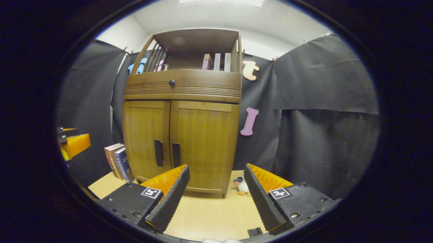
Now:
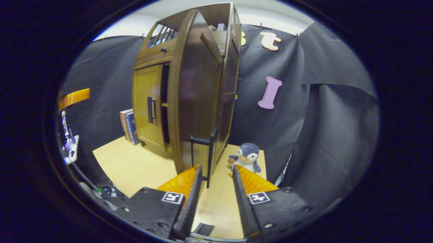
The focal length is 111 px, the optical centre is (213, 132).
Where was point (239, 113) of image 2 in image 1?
hidden
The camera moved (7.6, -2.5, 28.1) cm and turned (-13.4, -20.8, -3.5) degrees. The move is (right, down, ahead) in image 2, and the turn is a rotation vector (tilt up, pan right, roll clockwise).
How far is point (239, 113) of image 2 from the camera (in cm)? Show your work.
Same point in image 1: hidden, so can't triangulate
Depth ≈ 88.3 cm
